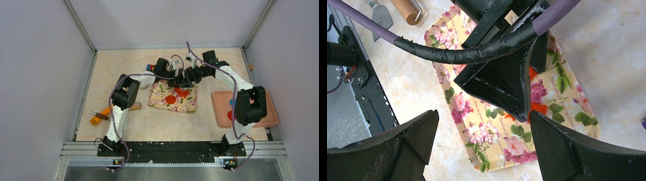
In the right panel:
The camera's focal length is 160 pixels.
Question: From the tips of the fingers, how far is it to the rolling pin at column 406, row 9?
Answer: Distance is 0.316 m.

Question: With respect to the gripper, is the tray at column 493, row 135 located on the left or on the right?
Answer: Right, that's it.

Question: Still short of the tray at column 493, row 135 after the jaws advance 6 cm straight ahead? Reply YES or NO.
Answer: NO

